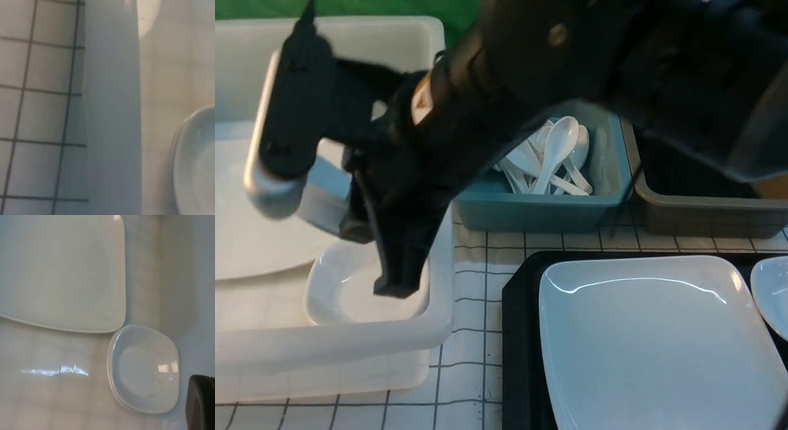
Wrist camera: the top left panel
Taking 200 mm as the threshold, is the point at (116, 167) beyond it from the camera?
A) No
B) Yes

B

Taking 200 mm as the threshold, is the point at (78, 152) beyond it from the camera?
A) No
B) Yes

B

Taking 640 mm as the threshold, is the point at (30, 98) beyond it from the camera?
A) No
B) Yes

A

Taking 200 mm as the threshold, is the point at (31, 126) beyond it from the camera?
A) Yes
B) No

A

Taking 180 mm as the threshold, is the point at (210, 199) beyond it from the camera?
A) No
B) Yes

B

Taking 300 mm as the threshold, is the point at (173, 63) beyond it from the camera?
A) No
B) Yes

B

